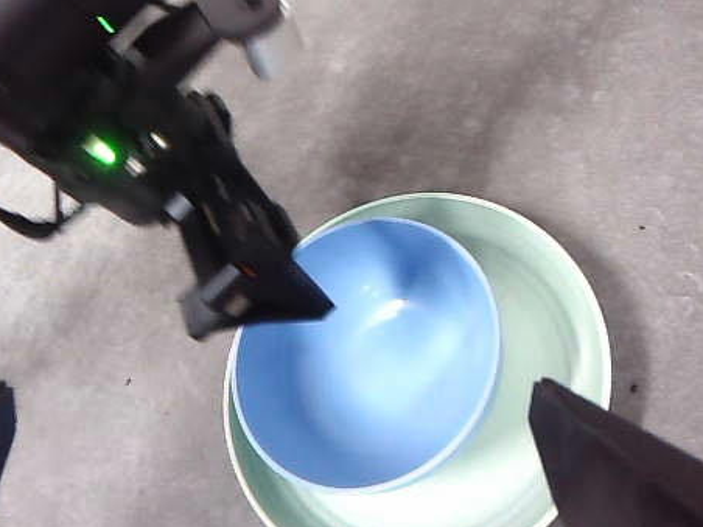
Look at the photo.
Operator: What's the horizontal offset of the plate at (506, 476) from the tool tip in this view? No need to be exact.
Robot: right by 4 inches
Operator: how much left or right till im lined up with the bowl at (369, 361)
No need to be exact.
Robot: right by 2 inches
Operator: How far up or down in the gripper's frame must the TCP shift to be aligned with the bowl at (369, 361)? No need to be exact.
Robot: down by 5 inches
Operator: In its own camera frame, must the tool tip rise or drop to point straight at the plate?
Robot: down
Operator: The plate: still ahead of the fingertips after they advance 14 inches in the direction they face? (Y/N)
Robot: N
